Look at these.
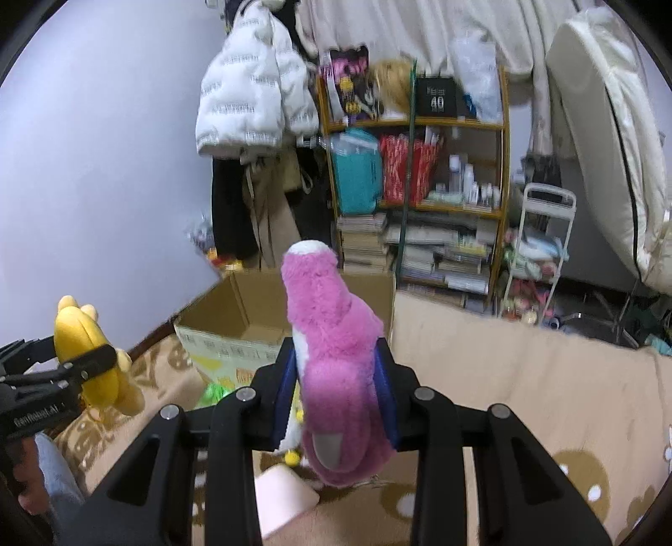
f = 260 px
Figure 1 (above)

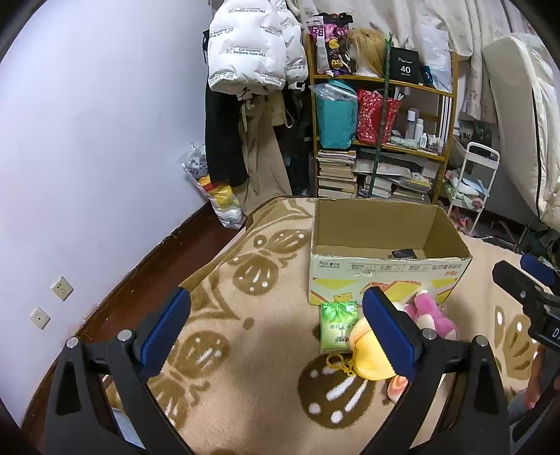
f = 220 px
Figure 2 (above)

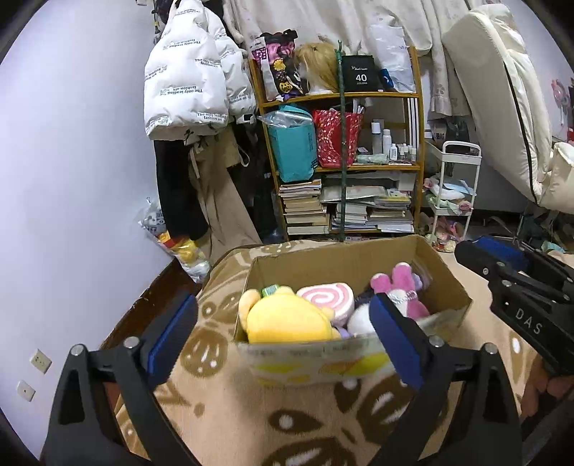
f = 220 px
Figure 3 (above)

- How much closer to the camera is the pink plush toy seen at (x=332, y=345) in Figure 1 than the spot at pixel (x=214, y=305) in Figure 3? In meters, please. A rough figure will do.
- 0.29m.
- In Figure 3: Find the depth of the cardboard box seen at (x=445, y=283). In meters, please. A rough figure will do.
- About 0.21m.
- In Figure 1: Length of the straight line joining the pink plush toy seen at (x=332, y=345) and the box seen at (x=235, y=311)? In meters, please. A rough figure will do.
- About 0.33m.
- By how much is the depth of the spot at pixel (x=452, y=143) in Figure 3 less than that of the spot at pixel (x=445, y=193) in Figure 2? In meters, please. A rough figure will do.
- 0.26m.
